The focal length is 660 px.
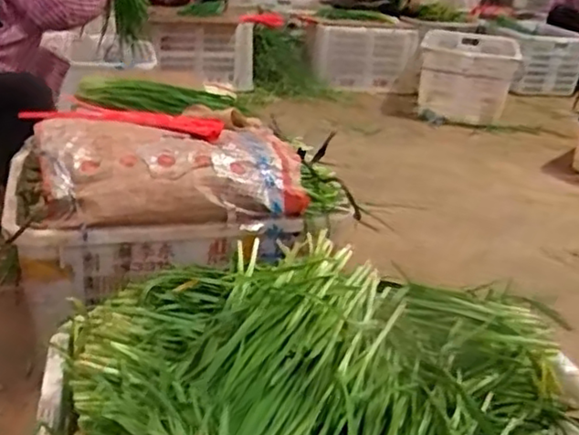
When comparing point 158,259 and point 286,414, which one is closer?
point 286,414

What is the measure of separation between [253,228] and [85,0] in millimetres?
1186

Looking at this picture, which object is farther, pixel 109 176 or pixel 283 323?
pixel 109 176

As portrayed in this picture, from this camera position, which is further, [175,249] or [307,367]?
[175,249]

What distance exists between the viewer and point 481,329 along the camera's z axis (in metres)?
0.855

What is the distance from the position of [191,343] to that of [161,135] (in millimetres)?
638

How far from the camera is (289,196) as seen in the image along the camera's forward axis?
1.277 meters

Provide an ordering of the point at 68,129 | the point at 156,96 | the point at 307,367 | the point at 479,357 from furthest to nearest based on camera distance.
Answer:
the point at 156,96, the point at 68,129, the point at 479,357, the point at 307,367

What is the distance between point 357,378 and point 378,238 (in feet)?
4.879

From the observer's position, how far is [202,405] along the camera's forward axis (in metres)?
0.653

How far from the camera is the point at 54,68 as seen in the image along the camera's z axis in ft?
7.108

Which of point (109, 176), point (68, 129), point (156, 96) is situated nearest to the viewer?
point (109, 176)

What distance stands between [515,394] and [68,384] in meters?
0.556

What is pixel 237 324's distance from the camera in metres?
0.755

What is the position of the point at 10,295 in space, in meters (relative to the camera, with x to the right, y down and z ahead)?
(-0.701, 0.197, 1.612)

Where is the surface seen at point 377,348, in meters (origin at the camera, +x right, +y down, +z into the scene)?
(0.104, 0.155, 0.788)

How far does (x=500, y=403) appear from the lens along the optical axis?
85.7 centimetres

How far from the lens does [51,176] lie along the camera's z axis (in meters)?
1.153

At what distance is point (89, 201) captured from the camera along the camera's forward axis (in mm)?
1133

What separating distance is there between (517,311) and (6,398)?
0.932 m

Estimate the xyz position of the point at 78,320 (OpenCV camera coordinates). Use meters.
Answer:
(-0.280, 0.137, 0.858)

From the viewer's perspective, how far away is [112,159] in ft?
3.884

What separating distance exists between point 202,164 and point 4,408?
583 mm
